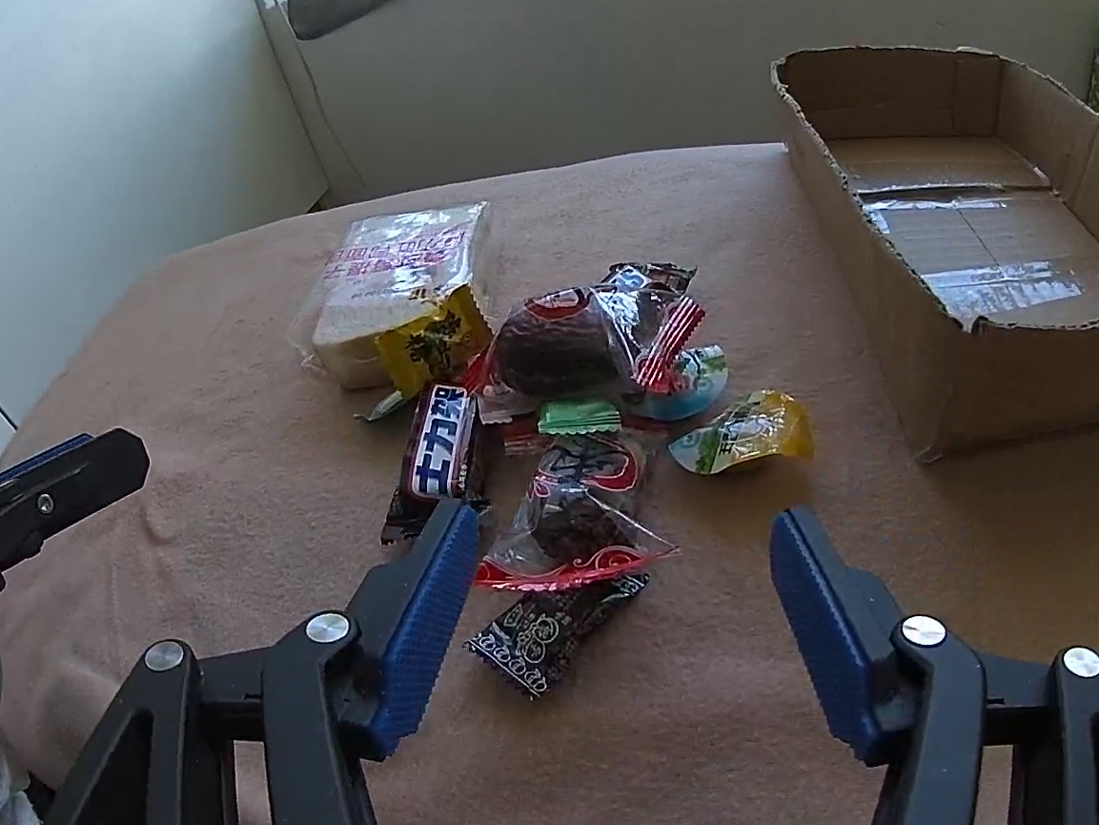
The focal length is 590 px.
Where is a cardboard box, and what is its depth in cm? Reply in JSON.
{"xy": [1035, 279], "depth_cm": 22.0}
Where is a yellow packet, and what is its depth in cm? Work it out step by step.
Pixel: (437, 344)
Edges: (420, 316), (455, 376)
Apparent size = sqrt((455 - 420)**2 + (376 - 316)**2) = 69 px
Physical size ~ 2.8 cm
Distance = focal length * physical size / apparent size = 590 * 2.8 / 69 = 23.9 cm
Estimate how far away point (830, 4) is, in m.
0.591
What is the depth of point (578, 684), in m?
0.145
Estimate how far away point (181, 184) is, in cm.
54.0
